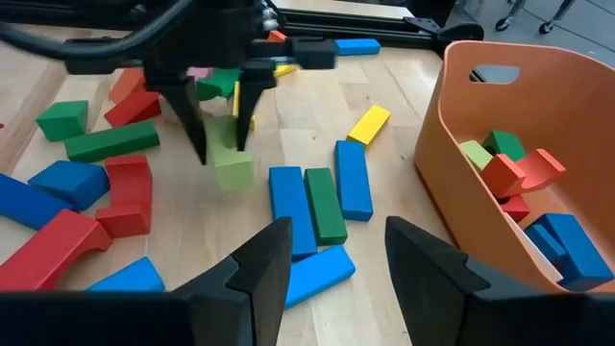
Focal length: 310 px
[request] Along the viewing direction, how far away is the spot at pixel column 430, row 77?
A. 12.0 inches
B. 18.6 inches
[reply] B
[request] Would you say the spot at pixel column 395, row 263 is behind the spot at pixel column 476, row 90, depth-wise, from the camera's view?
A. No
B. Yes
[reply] A
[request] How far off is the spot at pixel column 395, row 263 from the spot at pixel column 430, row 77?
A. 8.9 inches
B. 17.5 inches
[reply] B
